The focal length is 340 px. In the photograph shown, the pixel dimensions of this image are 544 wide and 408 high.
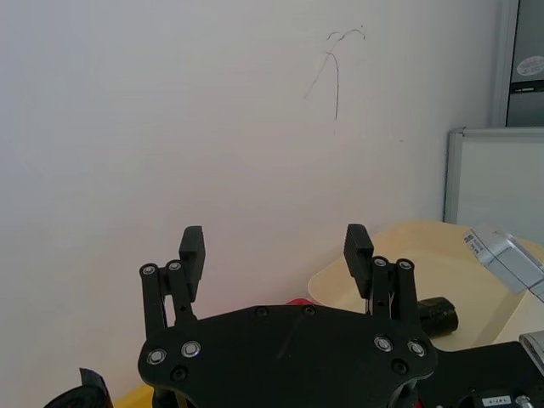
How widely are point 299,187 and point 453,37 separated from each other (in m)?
0.567

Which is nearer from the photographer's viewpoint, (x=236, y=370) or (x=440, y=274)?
(x=236, y=370)

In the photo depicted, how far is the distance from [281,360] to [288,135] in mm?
427

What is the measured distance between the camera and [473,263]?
66.2 cm

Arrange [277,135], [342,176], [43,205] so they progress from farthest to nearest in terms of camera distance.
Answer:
[342,176], [277,135], [43,205]

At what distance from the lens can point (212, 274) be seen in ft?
1.514

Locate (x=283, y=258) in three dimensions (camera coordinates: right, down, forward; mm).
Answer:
(20, 88, 553)

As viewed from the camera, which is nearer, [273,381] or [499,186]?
[273,381]

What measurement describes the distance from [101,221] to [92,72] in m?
0.149

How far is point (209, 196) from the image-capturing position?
437mm

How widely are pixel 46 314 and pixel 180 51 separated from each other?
309 millimetres

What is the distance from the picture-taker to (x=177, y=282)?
0.507 feet

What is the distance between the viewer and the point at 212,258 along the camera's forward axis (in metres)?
0.457

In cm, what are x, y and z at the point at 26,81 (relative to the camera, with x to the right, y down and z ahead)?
(-21.4, -10.9, 28.9)

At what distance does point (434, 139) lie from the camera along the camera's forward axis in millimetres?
806

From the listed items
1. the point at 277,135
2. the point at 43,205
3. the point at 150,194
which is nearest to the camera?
the point at 43,205

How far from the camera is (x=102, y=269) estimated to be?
0.362 metres

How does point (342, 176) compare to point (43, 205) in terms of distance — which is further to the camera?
point (342, 176)

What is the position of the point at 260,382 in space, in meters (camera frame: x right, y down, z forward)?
(-0.003, 0.054, 0.101)

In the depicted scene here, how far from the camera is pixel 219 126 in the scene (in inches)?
16.71

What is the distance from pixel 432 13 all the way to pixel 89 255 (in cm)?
77.0

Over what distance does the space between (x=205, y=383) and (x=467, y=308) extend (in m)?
0.590

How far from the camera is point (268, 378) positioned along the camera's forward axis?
0.335ft
